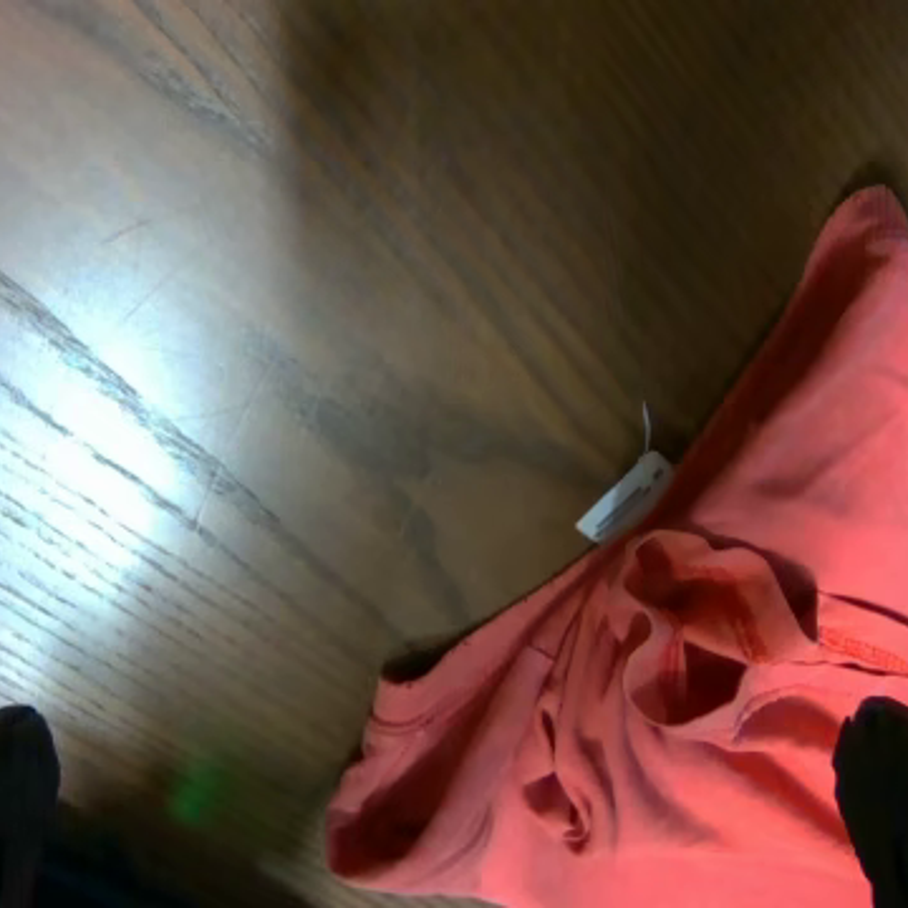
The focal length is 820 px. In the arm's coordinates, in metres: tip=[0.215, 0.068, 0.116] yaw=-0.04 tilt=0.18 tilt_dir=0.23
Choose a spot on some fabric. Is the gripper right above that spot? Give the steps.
Fabric: at (588, 770)
Spot straight below the gripper: (357, 387)
Gap right in the image ~ 0.067 m
Gap up in the image ~ -0.121 m
Image right, in the arm's axes = (cos(yaw), sin(yaw)) = (cos(-0.04), sin(-0.04)) = (0.999, -0.040)
Image up, in the arm's axes = (-sin(yaw), cos(yaw)) = (0.040, 0.999)
Move = gap right * image right + gap up * image up = 0.067 * (0.999, -0.040) + (-0.121) * (0.040, 0.999) = (0.062, -0.124) m
Goal = tip + move = (0.215, 0.068) + (0.062, -0.124) = (0.277, -0.056) m
Length of the move = sqrt(0.062**2 + (-0.124)**2) = 0.139 m
Lined up (within 0.02 m)? 0.139 >= 0.02, so no
